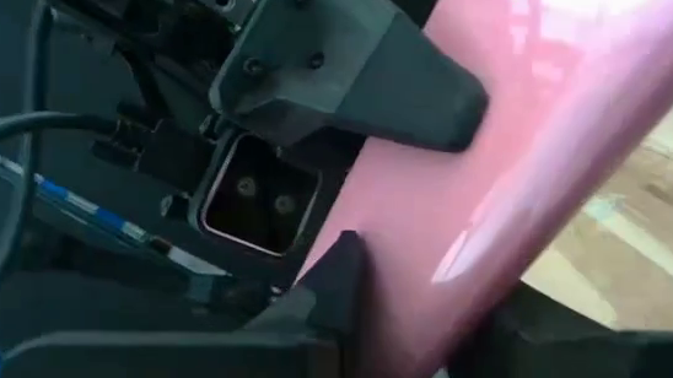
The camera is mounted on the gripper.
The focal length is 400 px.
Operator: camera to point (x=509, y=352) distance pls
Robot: 6.1 cm
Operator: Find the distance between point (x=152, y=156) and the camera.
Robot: 14.5 cm
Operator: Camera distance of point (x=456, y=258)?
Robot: 7.1 cm
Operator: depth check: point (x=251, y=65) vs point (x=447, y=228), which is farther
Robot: Point (x=251, y=65)
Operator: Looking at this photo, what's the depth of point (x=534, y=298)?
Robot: 6.6 cm
